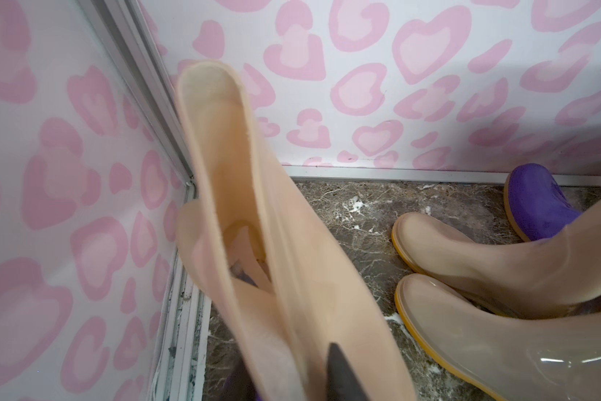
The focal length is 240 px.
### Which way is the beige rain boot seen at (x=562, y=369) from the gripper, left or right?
For the beige rain boot seen at (x=562, y=369), it's right.

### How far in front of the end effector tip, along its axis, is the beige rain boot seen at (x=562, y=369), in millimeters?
Roughly 78 mm ahead of the tips.

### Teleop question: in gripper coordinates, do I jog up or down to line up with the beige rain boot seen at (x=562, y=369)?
In the gripper's own frame, pointing straight at the beige rain boot seen at (x=562, y=369) requires the gripper to move down.

